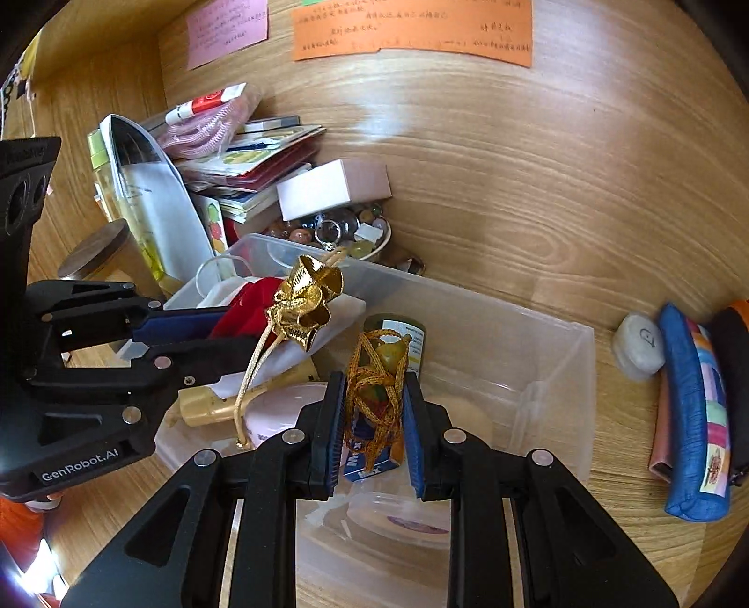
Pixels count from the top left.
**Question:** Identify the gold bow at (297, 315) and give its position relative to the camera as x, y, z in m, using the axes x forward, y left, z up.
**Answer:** (0.119, 0.030, -0.002)

